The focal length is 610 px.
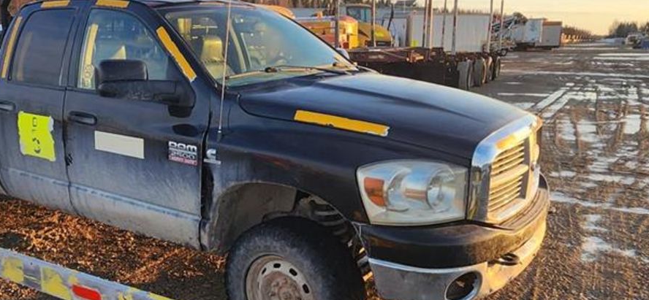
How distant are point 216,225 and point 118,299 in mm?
848

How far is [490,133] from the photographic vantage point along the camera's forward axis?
10.5 feet

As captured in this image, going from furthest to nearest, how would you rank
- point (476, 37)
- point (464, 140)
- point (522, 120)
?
point (476, 37)
point (522, 120)
point (464, 140)

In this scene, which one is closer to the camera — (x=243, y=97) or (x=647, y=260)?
(x=243, y=97)

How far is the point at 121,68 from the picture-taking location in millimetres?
3350

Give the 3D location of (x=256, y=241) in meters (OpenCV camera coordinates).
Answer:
(-0.38, 0.50, 3.35)

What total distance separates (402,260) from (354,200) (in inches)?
14.2

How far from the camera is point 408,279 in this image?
297 centimetres

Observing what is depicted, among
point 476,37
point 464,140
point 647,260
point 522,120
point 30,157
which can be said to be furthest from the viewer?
point 476,37

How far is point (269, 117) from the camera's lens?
331 centimetres

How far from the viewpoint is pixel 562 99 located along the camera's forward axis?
1696cm

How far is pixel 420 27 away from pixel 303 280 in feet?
113

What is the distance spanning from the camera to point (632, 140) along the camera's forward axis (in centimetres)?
1069

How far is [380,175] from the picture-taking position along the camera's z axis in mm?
2991

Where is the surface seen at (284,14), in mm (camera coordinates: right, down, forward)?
(-353, -1139, 5147)

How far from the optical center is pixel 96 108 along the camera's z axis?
388 centimetres

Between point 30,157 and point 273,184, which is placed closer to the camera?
point 273,184

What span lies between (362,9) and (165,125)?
3066 cm

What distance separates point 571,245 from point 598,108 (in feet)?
34.6

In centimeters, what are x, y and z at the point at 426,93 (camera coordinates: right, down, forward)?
(60, -34, 380)

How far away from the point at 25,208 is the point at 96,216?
7.85ft

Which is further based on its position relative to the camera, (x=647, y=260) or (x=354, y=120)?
(x=647, y=260)

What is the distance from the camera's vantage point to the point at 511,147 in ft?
11.0
